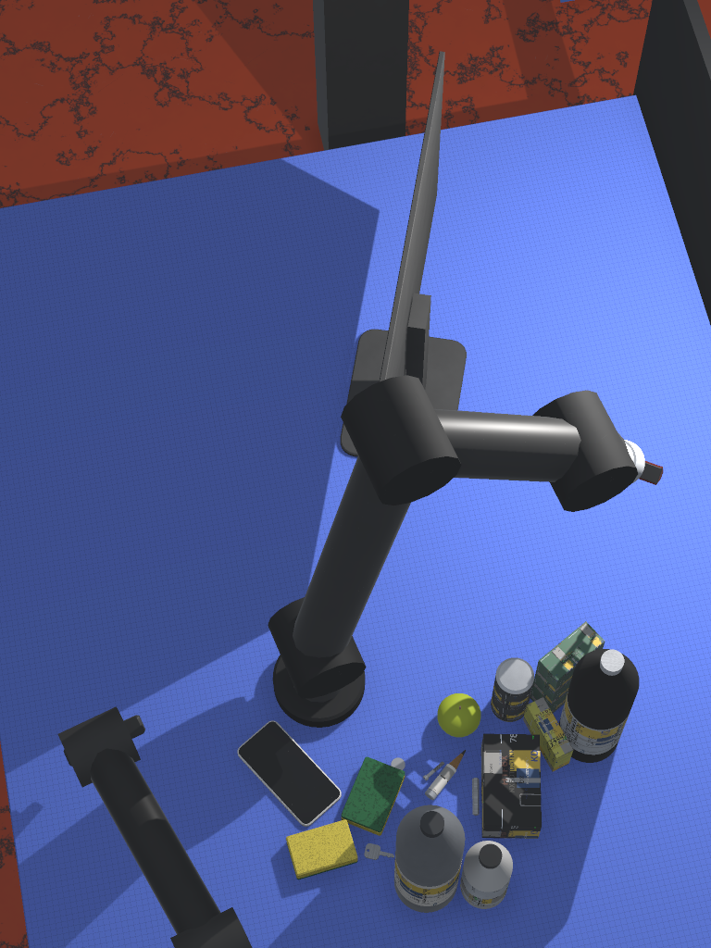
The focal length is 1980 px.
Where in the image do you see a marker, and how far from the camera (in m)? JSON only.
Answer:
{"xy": [443, 778], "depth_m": 2.788}

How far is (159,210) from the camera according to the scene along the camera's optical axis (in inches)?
126.06

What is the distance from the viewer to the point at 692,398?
305.4 centimetres

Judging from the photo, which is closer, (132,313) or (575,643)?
(575,643)

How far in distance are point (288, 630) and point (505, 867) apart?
1.401 feet

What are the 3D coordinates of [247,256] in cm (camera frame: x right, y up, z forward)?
(-17.2, 34.6, 316.5)

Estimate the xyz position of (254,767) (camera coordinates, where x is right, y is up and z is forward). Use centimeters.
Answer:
(-14.3, -41.4, 280.5)

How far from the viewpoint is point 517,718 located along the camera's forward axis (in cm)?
282.6

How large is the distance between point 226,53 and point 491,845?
2.275 m

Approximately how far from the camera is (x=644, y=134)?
10.686 feet

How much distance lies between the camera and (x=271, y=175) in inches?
127.11

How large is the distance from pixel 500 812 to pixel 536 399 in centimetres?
67.5

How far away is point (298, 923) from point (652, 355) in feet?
3.388

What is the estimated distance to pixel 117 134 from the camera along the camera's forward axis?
4.235 meters

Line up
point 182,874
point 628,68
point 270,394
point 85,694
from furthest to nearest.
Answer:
point 628,68 > point 270,394 > point 85,694 > point 182,874

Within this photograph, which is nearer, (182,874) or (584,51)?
(182,874)

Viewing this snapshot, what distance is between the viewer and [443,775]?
2.790m

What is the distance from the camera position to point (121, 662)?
288.0 cm
